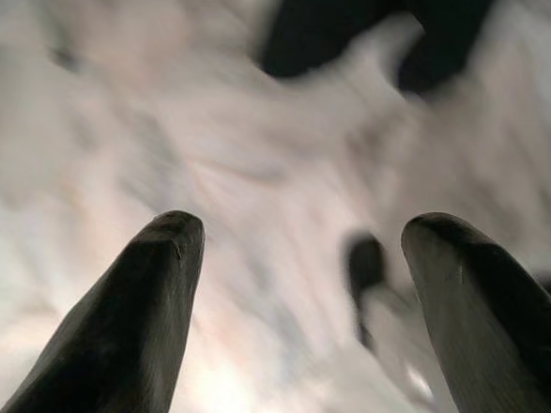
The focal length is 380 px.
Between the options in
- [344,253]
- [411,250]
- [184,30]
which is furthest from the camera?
[184,30]

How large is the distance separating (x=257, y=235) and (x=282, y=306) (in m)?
0.13

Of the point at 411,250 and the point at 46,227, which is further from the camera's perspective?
the point at 46,227

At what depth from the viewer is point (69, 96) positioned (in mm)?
805

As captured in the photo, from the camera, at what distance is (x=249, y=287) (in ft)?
2.14

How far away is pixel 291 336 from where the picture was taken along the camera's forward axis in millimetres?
637

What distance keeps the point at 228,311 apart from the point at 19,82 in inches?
26.69

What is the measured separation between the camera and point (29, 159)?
0.81 m

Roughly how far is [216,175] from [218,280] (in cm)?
18.4

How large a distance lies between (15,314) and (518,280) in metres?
0.92

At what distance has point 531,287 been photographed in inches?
2.50

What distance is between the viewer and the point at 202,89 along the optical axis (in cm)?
74.4

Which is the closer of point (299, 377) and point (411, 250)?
point (411, 250)

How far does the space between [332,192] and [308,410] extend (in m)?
0.37

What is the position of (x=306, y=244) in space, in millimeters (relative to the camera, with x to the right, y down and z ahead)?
(53, 64, 642)

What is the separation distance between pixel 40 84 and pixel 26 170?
18.7 cm

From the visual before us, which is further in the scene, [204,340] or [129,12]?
[129,12]

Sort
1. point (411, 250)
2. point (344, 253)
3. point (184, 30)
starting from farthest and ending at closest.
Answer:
point (184, 30)
point (344, 253)
point (411, 250)

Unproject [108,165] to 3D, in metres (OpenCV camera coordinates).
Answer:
(-0.336, -0.082, 0.764)

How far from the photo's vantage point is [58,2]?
0.82 m

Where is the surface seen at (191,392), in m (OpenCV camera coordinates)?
(-0.147, 0.324, 0.660)

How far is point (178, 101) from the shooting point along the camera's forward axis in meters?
0.75

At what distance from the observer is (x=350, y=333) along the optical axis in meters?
0.62
